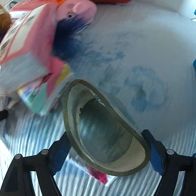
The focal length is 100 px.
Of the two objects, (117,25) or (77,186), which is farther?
(117,25)

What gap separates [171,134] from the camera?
0.110 metres

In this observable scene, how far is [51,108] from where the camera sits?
135 millimetres

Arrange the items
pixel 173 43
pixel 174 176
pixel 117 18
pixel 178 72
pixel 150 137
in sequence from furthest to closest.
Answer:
pixel 117 18 > pixel 173 43 > pixel 178 72 > pixel 150 137 > pixel 174 176

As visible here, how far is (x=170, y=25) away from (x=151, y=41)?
0.142 m

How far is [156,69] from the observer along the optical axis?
14.3cm

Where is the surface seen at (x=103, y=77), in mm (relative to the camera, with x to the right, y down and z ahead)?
(7, -30, 146)

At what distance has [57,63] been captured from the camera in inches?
4.63

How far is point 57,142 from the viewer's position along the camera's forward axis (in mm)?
85

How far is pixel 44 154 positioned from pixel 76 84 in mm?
75

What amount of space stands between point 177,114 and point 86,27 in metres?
0.245

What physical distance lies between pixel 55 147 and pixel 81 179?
0.224 ft

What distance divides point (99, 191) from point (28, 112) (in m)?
0.155

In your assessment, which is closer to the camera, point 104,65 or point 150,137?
point 150,137

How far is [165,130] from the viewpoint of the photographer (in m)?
0.113

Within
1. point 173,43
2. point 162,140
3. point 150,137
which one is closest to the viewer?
point 150,137

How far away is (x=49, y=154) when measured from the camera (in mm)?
69

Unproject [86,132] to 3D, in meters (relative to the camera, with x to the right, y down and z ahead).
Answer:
(-0.015, 0.043, 0.124)

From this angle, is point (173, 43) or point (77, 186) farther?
point (173, 43)

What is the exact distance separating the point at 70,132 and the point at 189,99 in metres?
0.180

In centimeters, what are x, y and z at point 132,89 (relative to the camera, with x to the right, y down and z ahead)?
(4.7, -1.2, 13.6)

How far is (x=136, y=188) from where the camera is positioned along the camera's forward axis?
9.1cm

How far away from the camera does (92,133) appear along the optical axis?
0.123 meters
